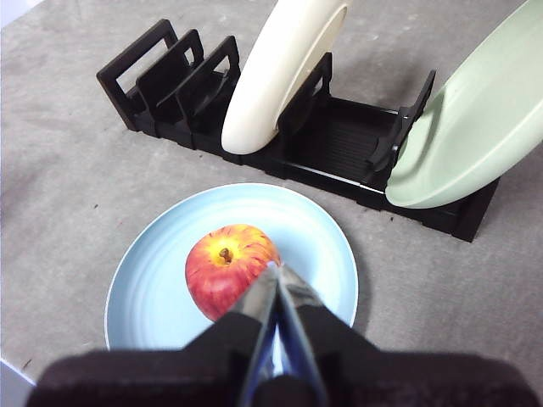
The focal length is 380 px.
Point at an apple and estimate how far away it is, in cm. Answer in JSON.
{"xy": [231, 256], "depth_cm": 26.6}
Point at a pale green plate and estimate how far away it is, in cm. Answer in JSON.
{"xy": [481, 123], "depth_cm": 30.3}
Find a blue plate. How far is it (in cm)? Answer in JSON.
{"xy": [151, 311], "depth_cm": 31.7}
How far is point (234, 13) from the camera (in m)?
0.60
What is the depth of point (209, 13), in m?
0.61
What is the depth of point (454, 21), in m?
0.50
